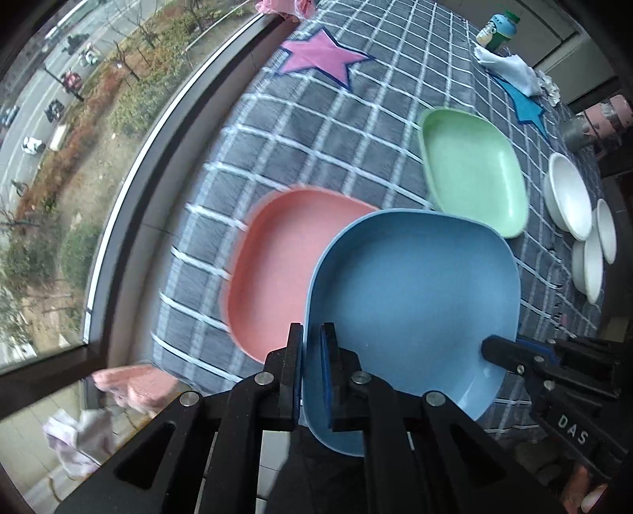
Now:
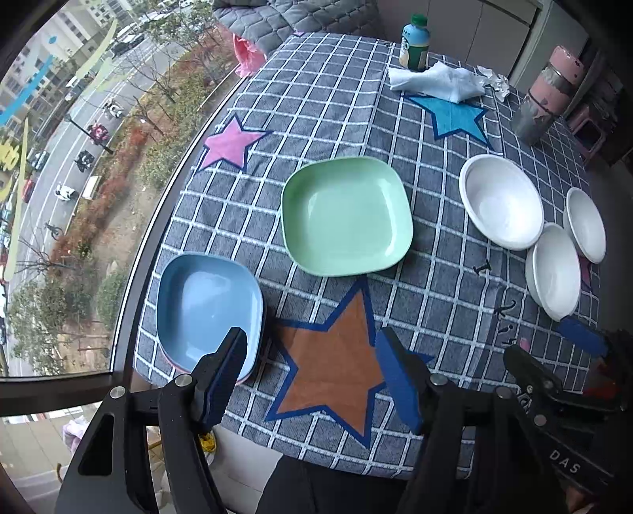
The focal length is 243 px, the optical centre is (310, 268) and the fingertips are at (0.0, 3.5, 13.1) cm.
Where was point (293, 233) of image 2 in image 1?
[433, 176]
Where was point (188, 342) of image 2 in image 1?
[267, 318]
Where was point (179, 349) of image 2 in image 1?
[254, 330]
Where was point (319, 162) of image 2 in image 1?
[440, 108]
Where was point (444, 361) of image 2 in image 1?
[526, 328]
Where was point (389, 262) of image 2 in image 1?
[513, 230]
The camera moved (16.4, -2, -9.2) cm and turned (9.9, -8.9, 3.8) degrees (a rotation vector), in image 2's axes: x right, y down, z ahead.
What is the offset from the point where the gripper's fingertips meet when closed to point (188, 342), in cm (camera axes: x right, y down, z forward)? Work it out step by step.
Same point in image 1: (267, 318)
Lens distortion: too large to triangulate
Estimated depth ≈ 27.0 cm
Right of the camera ≈ -15.4 cm
Down from the camera ≈ 9.4 cm
From the fingertips = (right, down, depth) - fingertips = (-15.4, 9.4, 27.0) - (0.0, 3.5, 13.1) = (-15.4, 5.9, 13.9) cm
Would the fingertips close on that exact spot? no
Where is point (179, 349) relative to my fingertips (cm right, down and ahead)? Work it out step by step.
Same point in image 1: (254, 330)
Lens distortion: too large to triangulate
Estimated depth ≈ 26.9 cm
Right of the camera ≈ -16.9 cm
Down from the camera ≈ 10.5 cm
From the fingertips = (right, down, depth) - fingertips = (-16.9, 10.5, 26.9) - (0.0, 3.5, 13.1) = (-16.9, 7.0, 13.8) cm
Would the fingertips close on that exact spot? no
